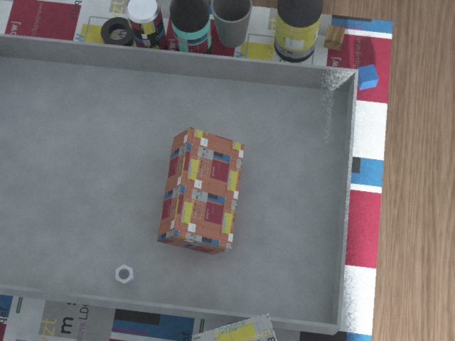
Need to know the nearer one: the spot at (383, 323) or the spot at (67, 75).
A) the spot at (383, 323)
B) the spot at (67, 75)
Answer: B
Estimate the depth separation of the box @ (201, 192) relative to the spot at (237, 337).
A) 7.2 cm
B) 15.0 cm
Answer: B
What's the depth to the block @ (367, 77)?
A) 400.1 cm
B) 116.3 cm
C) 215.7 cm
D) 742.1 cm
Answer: B
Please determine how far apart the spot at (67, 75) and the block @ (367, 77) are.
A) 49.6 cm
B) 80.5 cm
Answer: A
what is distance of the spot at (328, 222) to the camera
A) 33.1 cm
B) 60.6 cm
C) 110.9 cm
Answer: C
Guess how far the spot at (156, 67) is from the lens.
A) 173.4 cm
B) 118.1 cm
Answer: B
